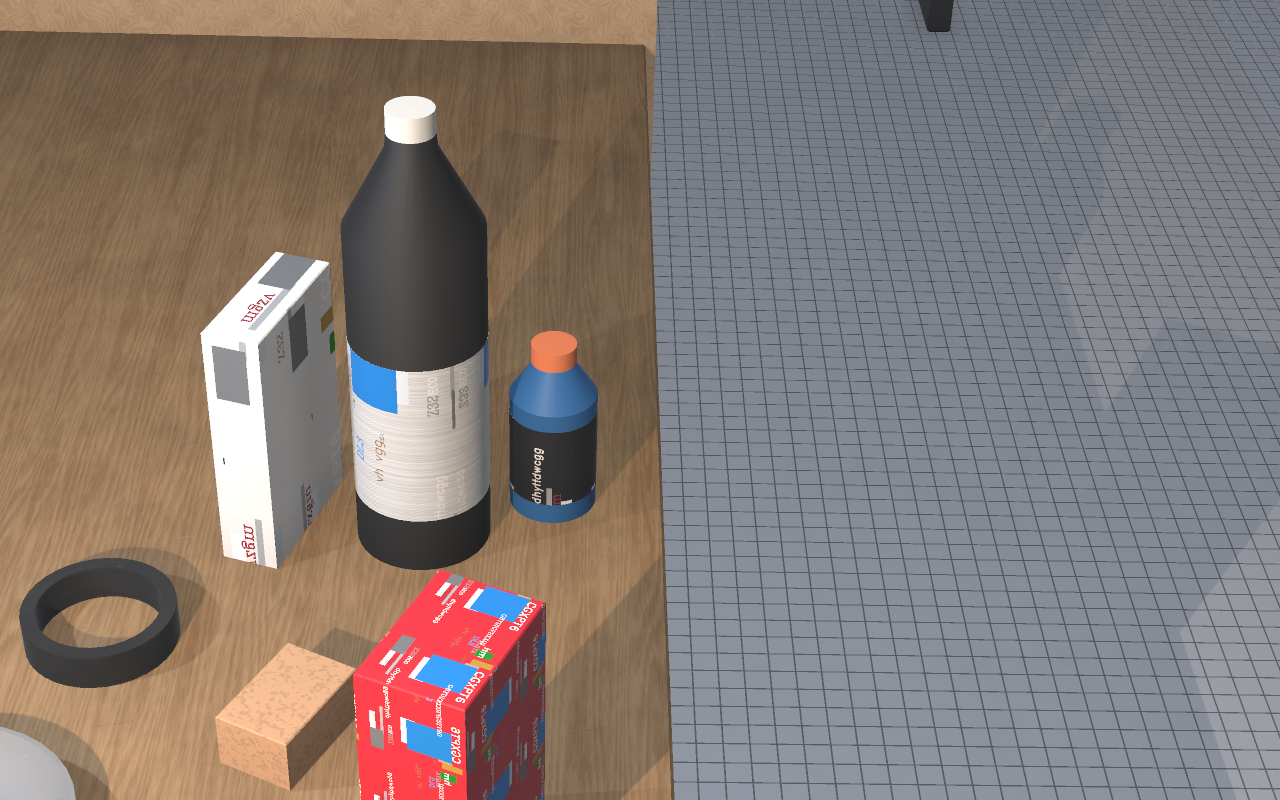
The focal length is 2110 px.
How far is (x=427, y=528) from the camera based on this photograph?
53.20 inches

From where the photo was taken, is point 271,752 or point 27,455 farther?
point 27,455

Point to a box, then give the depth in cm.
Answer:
(274, 407), 130.9 cm

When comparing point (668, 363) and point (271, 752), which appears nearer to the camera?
point (271, 752)

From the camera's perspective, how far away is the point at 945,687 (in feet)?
7.258

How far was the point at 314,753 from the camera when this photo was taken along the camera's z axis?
1219 mm

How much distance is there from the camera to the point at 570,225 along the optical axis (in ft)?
5.709

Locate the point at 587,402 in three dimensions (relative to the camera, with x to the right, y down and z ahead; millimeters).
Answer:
(-34, 2, 1376)

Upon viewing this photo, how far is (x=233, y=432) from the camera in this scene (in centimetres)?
131.2

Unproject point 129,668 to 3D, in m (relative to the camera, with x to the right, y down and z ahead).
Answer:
(-0.307, 0.161, 1.270)

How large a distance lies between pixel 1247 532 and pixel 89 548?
1507 mm

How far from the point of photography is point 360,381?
4.278ft

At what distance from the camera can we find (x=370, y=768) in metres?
1.069

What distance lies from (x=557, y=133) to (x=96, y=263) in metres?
0.430

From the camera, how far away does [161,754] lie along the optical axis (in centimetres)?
122.6

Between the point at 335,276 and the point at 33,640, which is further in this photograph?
the point at 335,276

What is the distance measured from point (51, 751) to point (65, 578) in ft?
0.522

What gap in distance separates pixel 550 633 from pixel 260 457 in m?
0.212
